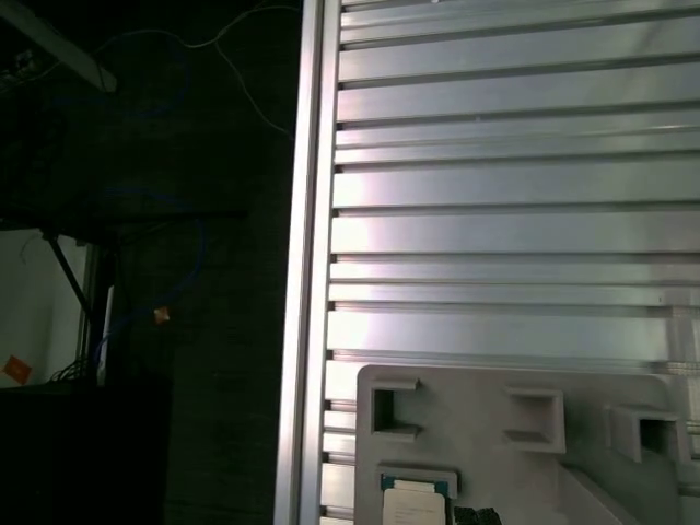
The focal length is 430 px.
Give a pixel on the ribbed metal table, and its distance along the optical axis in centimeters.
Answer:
[492, 219], 33.9 centimeters

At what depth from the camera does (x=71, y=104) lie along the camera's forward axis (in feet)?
5.023

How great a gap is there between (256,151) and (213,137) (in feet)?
0.529

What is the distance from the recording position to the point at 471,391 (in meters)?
0.323

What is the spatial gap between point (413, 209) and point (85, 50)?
1.681m

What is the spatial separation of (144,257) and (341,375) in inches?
47.31

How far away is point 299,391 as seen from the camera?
344mm

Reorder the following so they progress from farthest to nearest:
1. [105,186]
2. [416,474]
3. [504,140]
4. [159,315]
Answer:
[105,186], [159,315], [504,140], [416,474]

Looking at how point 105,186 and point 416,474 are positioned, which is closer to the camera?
point 416,474

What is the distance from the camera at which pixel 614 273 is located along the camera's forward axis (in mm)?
325

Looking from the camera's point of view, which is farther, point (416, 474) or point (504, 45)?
point (504, 45)

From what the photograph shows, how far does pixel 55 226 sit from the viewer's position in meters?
1.173

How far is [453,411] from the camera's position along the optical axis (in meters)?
0.323

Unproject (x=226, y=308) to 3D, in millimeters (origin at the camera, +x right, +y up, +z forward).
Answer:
(-368, -123, 1292)

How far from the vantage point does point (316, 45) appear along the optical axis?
1.214 ft

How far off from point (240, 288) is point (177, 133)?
1.905 feet

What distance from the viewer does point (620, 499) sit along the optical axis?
1.012 ft

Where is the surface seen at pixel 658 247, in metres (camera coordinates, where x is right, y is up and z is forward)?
(0.233, 0.015, 0.323)
